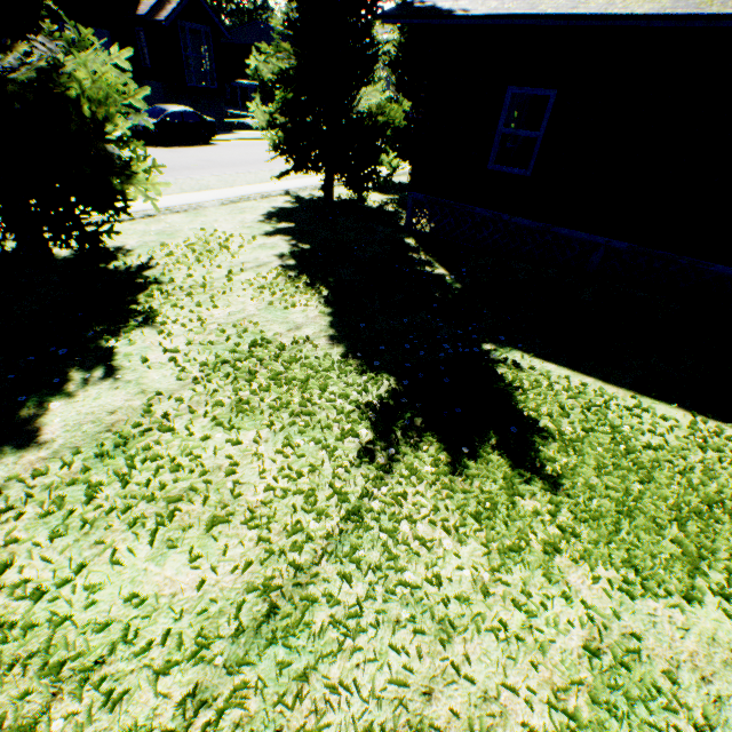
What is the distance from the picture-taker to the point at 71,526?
305 centimetres

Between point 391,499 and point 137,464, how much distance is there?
2505 mm

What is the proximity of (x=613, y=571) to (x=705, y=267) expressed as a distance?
23.6 feet

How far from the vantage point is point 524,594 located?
2939 millimetres

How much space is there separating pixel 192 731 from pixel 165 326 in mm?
4720

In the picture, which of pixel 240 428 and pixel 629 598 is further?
pixel 240 428

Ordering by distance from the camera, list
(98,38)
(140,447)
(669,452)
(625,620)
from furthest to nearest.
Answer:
(98,38), (669,452), (140,447), (625,620)

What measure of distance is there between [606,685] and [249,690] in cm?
239

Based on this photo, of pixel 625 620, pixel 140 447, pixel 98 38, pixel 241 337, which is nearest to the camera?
pixel 625 620

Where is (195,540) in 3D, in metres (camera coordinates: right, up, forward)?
(-1.43, -1.45, 3.05)

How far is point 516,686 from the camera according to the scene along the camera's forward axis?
8.11 ft

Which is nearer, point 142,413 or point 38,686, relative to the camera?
point 38,686

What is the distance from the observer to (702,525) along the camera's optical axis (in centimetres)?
356

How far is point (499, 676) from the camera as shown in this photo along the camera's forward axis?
2508 mm

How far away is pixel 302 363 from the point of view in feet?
16.7

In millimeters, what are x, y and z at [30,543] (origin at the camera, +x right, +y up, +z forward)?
(-2673, -1416, 2914)

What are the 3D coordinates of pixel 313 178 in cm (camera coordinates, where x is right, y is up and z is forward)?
(-218, 784, 1534)

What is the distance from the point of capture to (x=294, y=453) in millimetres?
3844

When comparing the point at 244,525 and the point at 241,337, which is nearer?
the point at 244,525

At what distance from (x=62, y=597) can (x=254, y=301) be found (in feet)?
15.7

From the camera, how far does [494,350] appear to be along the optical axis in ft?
19.3

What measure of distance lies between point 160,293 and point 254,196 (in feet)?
23.7

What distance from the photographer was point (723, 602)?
305 cm
